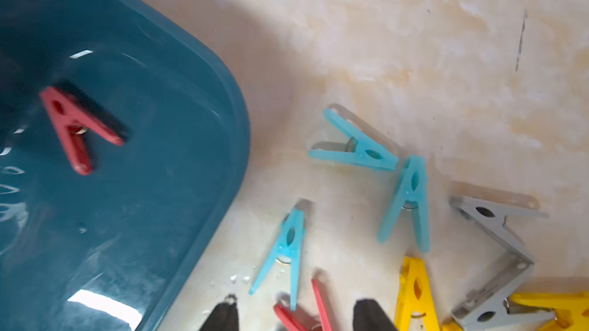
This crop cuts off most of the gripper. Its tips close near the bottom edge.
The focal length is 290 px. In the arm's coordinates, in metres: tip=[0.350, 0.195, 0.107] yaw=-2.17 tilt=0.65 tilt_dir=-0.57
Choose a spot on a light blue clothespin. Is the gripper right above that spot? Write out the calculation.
Light blue clothespin: at (409, 196)
Where the gripper would land: (300, 275)
Gap right in the picture ≈ 0.069 m
Gap up in the picture ≈ 0.046 m
Picture right, in the arm's axes = (cos(yaw), sin(yaw)) = (cos(-2.17), sin(-2.17)) = (-0.564, -0.826)
Picture up, in the arm's axes = (-sin(yaw), cos(yaw)) = (0.826, -0.564)
Move = gap right × picture right + gap up × picture up = 0.069 × (-0.564, -0.826) + 0.046 × (0.826, -0.564) = (-0.001, -0.083) m
Goal = tip + move = (0.350, 0.195) + (-0.001, -0.083) = (0.349, 0.112) m
Distance to move = √((-0.001)² + (-0.083)²) = 0.083 m
Lined up (within 0.02 m)? 0.083 ≥ 0.02, so no
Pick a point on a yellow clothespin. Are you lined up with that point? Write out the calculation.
Yellow clothespin: at (583, 310)
Where the gripper would land: (300, 275)
Gap right in the picture ≈ 0.166 m
Gap up in the picture ≈ -0.015 m
Picture right, in the arm's axes = (cos(yaw), sin(yaw)) = (cos(-2.17), sin(-2.17)) = (-0.564, -0.826)
Picture up, in the arm's axes = (-sin(yaw), cos(yaw)) = (0.826, -0.564)
Move = gap right × picture right + gap up × picture up = 0.166 × (-0.564, -0.826) + (-0.015) × (0.826, -0.564) = (-0.106, -0.129) m
Goal = tip + move = (0.350, 0.195) + (-0.106, -0.129) = (0.244, 0.066) m
Distance to move = √((-0.106)² + (-0.129)²) = 0.167 m
Lined up (within 0.02 m)? 0.167 ≥ 0.02, so no
